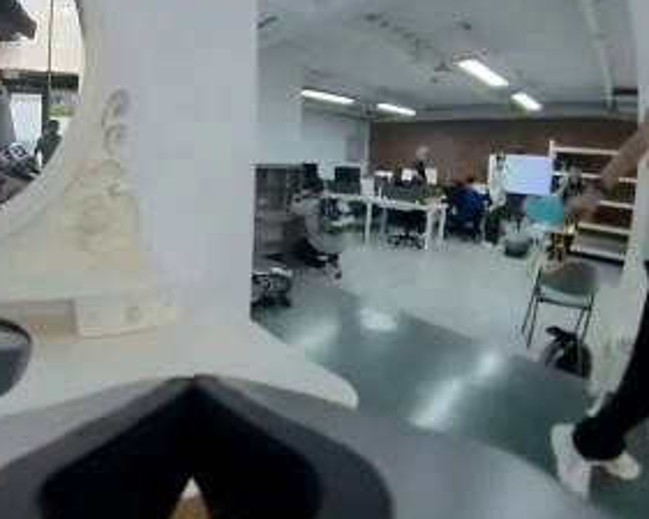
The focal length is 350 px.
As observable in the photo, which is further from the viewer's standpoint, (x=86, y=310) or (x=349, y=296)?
(x=349, y=296)

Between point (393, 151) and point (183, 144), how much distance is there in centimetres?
517.9

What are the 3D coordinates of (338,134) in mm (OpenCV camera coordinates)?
(274, -1876, 5231)

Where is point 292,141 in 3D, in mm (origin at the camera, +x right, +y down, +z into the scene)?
(-373, -1538, 4442)

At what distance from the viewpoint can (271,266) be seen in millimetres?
3582

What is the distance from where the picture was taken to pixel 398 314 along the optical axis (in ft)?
9.990

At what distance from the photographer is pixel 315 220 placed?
4388mm

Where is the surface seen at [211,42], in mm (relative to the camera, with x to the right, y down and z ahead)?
(-218, -467, 628)

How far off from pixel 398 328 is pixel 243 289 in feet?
6.892

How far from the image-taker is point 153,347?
0.488m

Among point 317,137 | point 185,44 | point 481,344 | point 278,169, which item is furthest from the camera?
point 317,137

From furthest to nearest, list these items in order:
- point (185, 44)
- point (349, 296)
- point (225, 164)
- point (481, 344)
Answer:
1. point (349, 296)
2. point (481, 344)
3. point (225, 164)
4. point (185, 44)

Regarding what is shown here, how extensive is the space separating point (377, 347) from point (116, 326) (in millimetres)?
2166

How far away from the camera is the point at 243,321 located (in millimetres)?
624

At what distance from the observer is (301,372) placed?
0.500 metres

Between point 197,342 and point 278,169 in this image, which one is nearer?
point 197,342

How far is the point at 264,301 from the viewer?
300.8 centimetres

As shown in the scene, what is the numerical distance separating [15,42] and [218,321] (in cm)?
63.2

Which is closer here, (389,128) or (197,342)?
(197,342)

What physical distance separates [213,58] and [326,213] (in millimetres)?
3964

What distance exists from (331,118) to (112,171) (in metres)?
5.018

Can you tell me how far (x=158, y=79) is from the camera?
54.2 centimetres

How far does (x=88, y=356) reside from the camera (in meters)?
0.419
